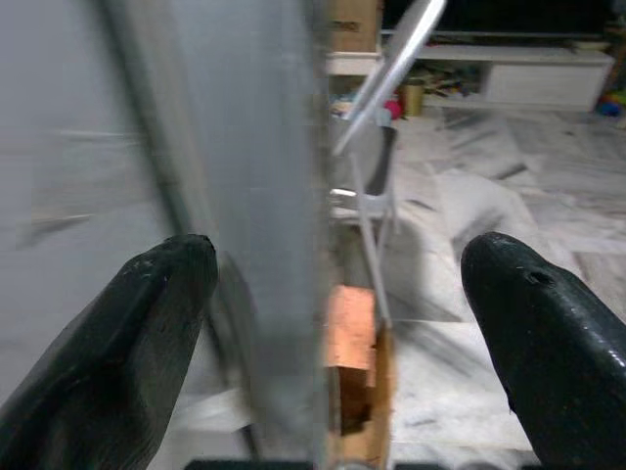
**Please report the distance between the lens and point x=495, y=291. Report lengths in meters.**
Maybe 0.087 m.

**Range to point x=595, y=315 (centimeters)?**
That's 6.3 cm.

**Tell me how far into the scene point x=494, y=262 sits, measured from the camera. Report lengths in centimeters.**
Roughly 8.9 cm from the viewpoint.

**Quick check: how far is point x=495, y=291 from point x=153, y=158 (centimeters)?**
The distance is about 8.7 cm.

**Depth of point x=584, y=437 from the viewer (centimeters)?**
Somewhere near 6.0 cm.

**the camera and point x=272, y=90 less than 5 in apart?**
yes

